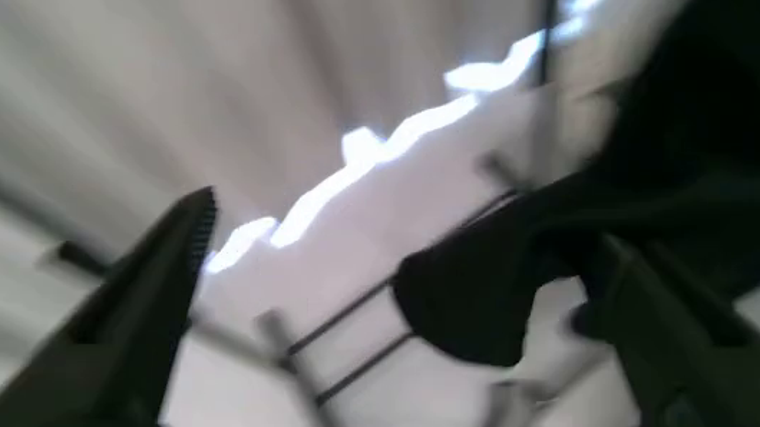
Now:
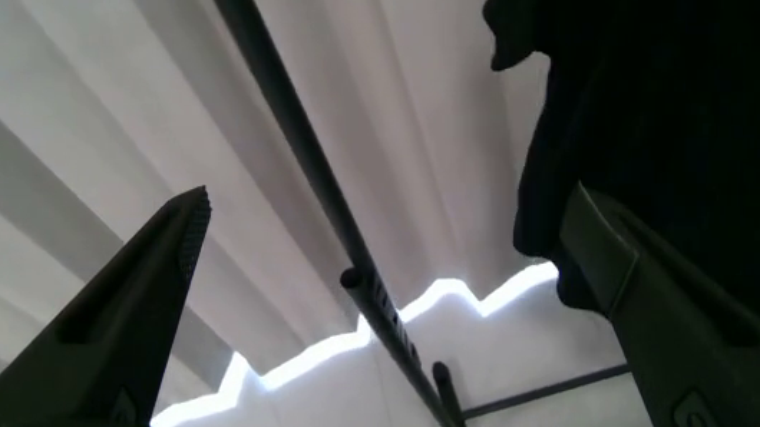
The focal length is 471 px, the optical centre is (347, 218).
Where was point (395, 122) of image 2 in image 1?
[139, 100]
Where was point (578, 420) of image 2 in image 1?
[384, 312]
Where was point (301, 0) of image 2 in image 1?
out of view
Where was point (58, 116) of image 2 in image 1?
out of view
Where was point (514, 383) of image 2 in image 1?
[331, 301]
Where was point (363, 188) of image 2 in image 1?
[137, 169]
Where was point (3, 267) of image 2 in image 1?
out of view
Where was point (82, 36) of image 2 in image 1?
out of view
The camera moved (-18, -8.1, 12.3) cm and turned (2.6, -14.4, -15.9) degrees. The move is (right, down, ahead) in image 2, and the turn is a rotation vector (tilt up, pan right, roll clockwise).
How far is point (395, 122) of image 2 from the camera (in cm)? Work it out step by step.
Same point in image 1: (139, 100)
Lens distortion: small
Without the rotation = (139, 100) rotated by (-2.6, 14.4, 15.9) degrees = (302, 96)
Shift in x = 302 − 395 = -93 px
Pixels from centre = 302 − 347 = -45 px
Depth = (focal length × move right − pixels from centre × move ahead) / shift = (471 × (-18) − (-45) × 12.3) / (-93) = (-8478 − (-553.5)) / (-93) = -7924.5 / (-93) = 85.2 cm
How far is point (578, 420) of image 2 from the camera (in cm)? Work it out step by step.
Same point in image 1: (384, 312)
Lens distortion: small
Without the rotation = (384, 312) rotated by (-2.6, 14.4, 15.9) degrees = (475, 363)
Shift in x = 475 − 578 = -103 px
Pixels from centre = 475 − 347 = 128 px
Depth = (focal length × move right − pixels from centre × move ahead) / shift = (471 × (-18) − 128 × 12.3) / (-103) = (-8478 − 1574.4) / (-103) = -10052.4 / (-103) = 97.6 cm
